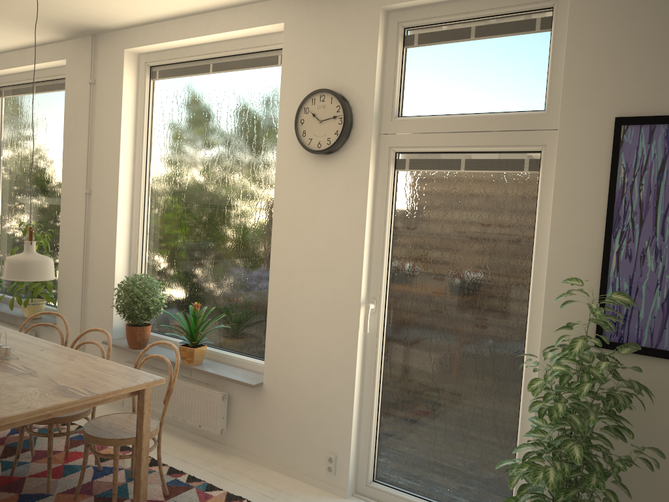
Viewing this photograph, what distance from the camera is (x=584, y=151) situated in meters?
2.57

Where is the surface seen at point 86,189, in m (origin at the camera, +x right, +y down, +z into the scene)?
(-1.98, -0.46, 4.64)

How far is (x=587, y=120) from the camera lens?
256 cm

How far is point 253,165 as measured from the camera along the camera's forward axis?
12.8ft

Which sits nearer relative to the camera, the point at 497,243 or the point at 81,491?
the point at 497,243

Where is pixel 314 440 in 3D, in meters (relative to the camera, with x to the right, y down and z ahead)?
(-0.12, 1.15, 3.42)

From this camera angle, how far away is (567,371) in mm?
2175

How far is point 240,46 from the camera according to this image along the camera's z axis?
3.91 m

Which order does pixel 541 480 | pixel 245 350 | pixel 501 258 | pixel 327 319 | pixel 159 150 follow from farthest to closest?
pixel 159 150 → pixel 245 350 → pixel 327 319 → pixel 501 258 → pixel 541 480

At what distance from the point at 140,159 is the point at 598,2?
334cm

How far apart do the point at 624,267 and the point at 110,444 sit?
101 inches

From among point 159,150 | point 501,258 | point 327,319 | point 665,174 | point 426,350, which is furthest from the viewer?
point 159,150

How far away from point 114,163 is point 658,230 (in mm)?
3714

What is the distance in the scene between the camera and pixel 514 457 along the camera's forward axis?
2881 mm

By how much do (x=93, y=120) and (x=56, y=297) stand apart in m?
1.71

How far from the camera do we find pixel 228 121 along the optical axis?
13.2 ft

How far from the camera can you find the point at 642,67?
2440mm

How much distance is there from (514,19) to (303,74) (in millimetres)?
1223

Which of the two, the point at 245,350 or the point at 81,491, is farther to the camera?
the point at 245,350

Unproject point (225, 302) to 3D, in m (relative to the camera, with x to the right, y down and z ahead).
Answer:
(-0.76, 0.39, 4.06)

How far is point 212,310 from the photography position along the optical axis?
413 centimetres

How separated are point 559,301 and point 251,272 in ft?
6.69

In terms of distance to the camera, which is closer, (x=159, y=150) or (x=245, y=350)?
(x=245, y=350)
